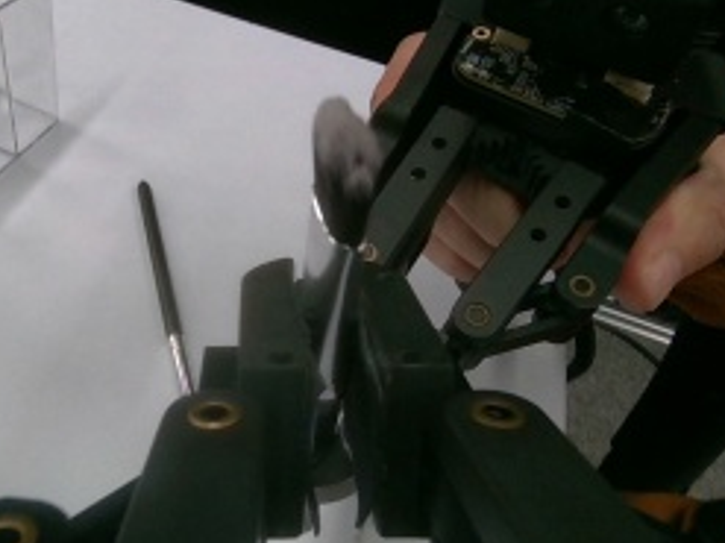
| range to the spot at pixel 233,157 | 0.37 meters |
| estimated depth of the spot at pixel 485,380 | 0.32 meters |
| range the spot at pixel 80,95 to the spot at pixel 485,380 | 0.28 meters |
